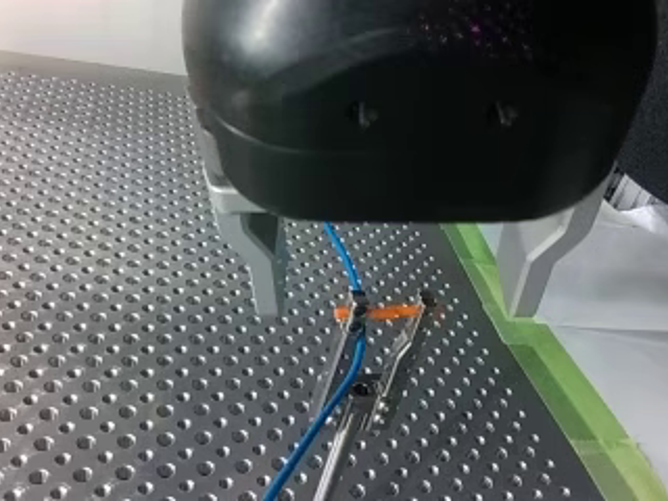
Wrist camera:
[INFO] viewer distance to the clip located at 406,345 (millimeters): 222
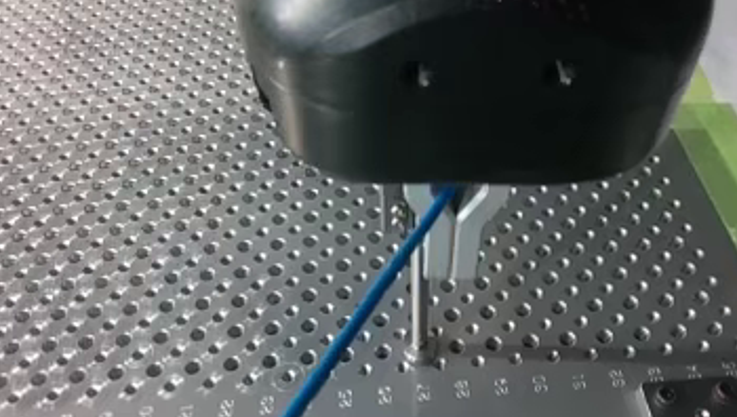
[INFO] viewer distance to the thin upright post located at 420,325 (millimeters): 316
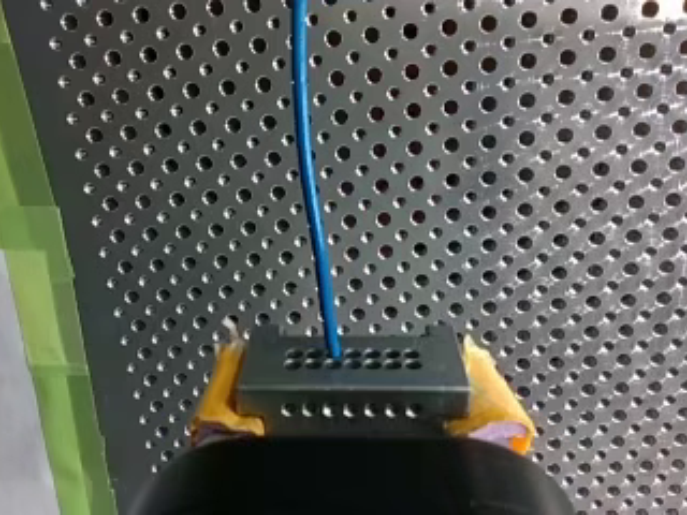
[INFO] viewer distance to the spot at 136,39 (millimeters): 351
